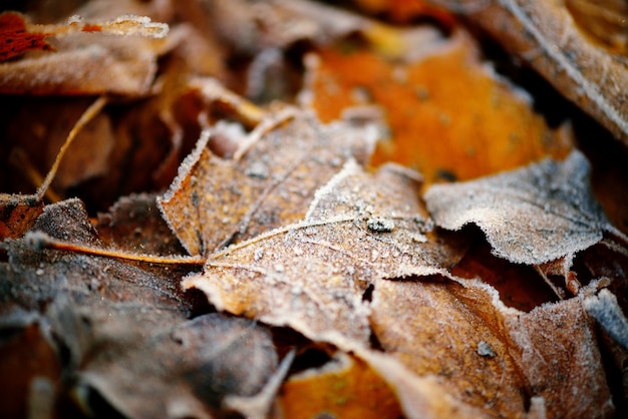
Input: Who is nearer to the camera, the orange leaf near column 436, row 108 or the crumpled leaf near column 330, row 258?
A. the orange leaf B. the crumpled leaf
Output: B
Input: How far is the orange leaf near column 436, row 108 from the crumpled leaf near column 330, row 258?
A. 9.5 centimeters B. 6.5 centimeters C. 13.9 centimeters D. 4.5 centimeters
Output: B
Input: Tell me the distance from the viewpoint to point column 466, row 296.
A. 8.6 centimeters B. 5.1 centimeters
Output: A
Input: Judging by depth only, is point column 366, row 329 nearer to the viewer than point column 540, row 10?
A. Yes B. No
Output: A
